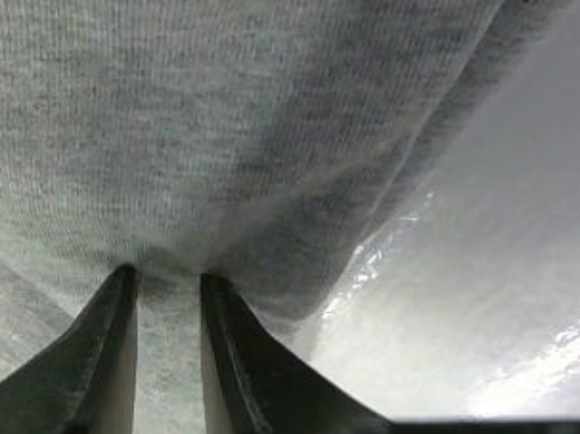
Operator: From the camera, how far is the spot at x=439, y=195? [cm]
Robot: ~12.8 cm
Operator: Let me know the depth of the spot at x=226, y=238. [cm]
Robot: ~12.6 cm
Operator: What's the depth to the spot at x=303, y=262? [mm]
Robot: ~135 mm
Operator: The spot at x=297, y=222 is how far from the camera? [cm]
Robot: ~12.5 cm
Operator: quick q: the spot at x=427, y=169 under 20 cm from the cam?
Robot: yes
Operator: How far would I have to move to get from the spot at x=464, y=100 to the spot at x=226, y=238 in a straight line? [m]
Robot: ~0.043 m
